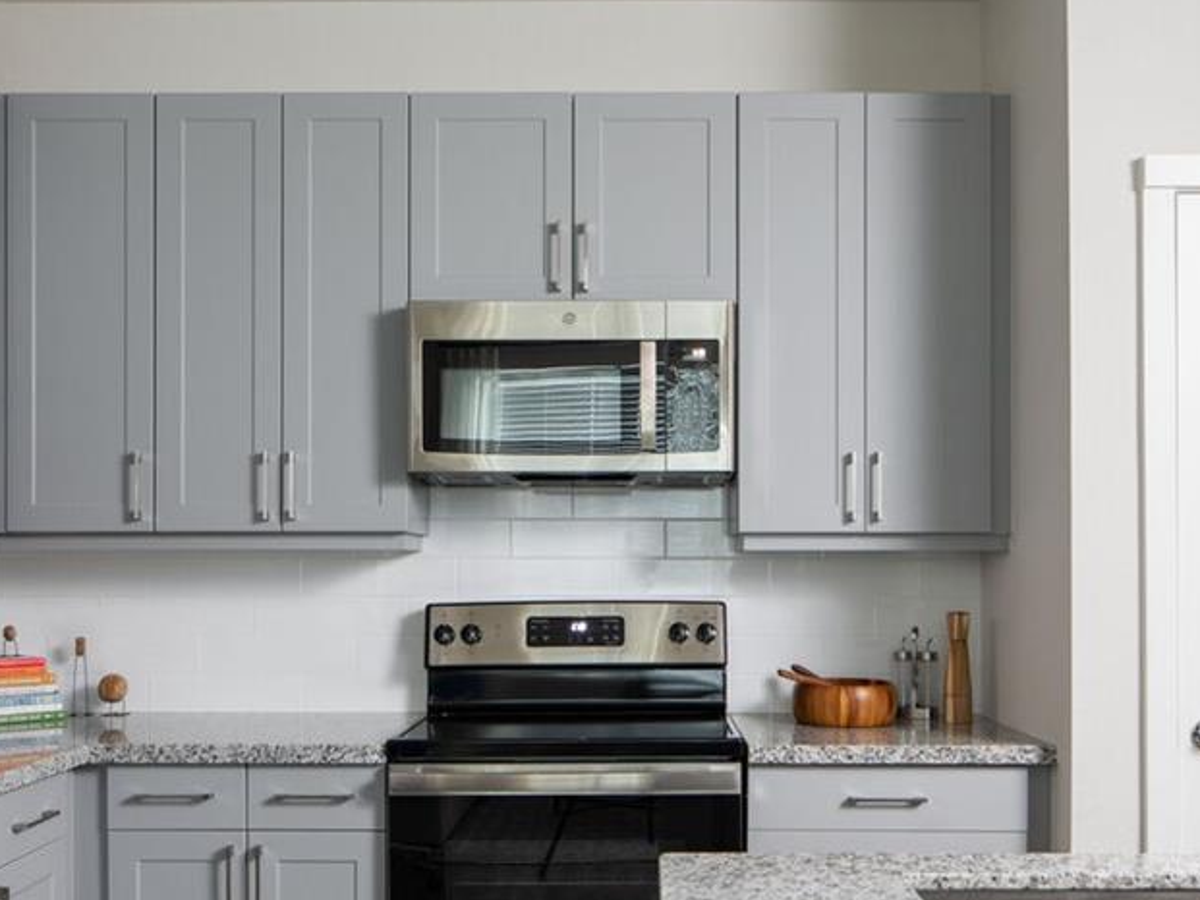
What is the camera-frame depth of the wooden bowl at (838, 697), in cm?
340.6
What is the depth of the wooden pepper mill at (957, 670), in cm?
348.4
